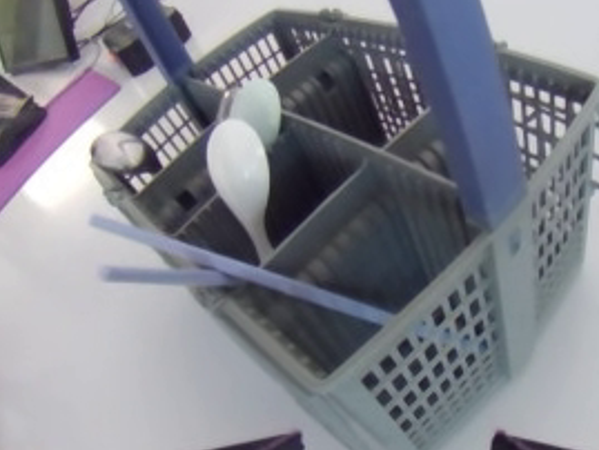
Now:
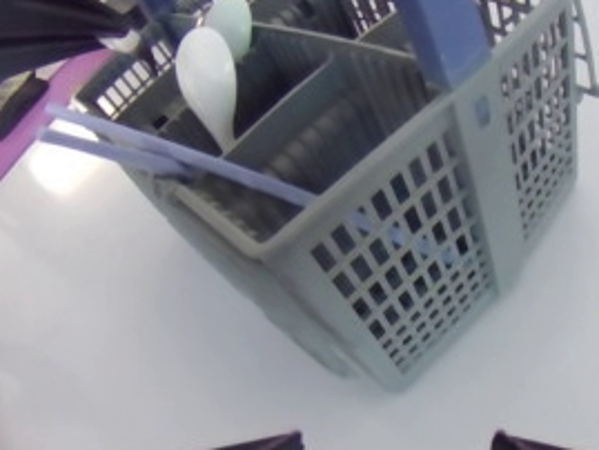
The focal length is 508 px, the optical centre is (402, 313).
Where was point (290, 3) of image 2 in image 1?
[310, 75]
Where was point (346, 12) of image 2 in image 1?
[365, 85]
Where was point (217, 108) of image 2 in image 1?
[249, 201]
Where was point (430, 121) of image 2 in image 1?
[471, 261]
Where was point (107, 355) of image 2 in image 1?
[124, 413]
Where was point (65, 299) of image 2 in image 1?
[76, 350]
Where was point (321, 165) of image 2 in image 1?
[353, 267]
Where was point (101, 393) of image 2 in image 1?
out of view
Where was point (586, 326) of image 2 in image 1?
[589, 407]
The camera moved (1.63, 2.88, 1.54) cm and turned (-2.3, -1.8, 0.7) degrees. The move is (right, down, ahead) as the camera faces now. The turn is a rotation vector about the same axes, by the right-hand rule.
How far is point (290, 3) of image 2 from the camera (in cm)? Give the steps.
Match in image 1: (310, 75)
Lens distortion: too large to triangulate
Estimated depth ≈ 23.3 cm
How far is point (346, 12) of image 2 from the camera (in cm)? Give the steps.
Match in image 1: (365, 85)
Lens distortion: too large to triangulate
Estimated depth ≈ 25.0 cm
